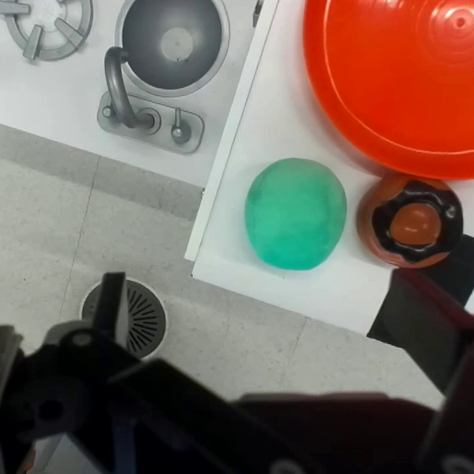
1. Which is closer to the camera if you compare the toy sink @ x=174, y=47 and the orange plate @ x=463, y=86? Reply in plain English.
I'd say the orange plate.
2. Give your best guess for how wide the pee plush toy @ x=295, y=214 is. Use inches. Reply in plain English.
Just about 2.3 in.
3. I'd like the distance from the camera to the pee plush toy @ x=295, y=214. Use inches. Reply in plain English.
Maybe 11.0 in.
